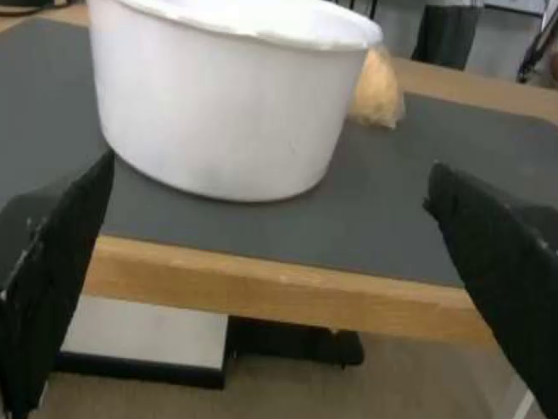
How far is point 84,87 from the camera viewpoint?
1.253ft

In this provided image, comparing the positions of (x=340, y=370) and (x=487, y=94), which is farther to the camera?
(x=340, y=370)

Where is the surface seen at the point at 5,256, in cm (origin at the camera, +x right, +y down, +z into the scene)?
(-5.7, 0.8, 8.1)

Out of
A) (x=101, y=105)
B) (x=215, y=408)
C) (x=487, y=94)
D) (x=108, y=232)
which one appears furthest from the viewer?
(x=215, y=408)

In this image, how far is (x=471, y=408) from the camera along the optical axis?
1.363 metres

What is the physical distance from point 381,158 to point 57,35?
410 millimetres

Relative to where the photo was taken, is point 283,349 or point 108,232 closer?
point 108,232

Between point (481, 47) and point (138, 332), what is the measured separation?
297.9 cm

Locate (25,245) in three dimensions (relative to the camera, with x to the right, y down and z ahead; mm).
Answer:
(-55, 6, 84)

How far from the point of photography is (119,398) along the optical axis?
1068 mm

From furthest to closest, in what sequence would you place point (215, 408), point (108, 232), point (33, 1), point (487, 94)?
point (215, 408), point (487, 94), point (33, 1), point (108, 232)

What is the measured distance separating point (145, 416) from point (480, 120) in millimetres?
913

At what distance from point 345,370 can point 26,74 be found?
1164mm

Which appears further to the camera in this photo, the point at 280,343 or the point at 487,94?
the point at 280,343

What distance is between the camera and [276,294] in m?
0.252

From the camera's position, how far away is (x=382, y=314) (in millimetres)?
267

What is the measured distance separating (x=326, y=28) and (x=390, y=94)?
11.9 cm

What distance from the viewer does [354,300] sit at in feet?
0.852

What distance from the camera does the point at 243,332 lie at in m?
1.258

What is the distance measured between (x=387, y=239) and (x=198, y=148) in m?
0.142

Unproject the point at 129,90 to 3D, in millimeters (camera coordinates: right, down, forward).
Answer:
(-98, -58, 257)

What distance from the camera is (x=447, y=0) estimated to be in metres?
2.080

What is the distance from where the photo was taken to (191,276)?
0.239m
